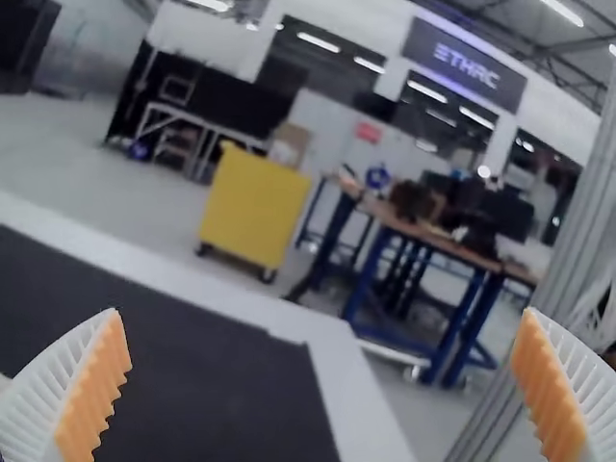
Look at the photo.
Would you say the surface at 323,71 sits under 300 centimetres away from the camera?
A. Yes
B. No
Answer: B. No
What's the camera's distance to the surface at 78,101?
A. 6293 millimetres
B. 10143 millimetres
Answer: A. 6293 millimetres
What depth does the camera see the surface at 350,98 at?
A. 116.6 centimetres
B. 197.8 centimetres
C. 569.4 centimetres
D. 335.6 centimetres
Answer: C. 569.4 centimetres
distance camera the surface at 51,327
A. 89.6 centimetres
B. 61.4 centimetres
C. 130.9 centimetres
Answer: B. 61.4 centimetres
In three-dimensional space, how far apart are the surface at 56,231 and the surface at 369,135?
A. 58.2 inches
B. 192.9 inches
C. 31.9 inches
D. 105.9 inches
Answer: B. 192.9 inches
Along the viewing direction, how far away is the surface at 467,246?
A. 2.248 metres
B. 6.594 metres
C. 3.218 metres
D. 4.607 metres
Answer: C. 3.218 metres
